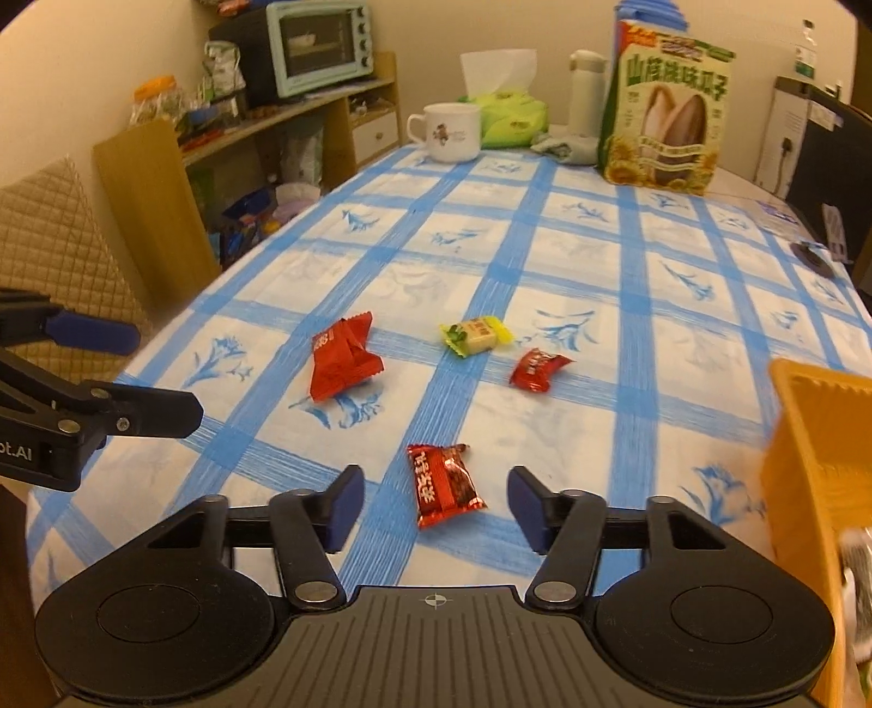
Which way the large red packet moves to reach the small red candy at (538, 369), left or right in the image: right.
The horizontal direction the large red packet must move in the image to reach the yellow-green candy at (476, 336) is right.
For the red foil candy at (444, 484) to end up where the small red candy at (538, 369) is, the camera-frame move is 5.7 cm right, 5.6 cm up and 4.7 cm forward.
The way the red foil candy at (444, 484) must go, vertically in the frame, to land at the large red packet is up.
the on-screen vertical direction for getting the red foil candy at (444, 484) to the yellow-green candy at (476, 336) is up
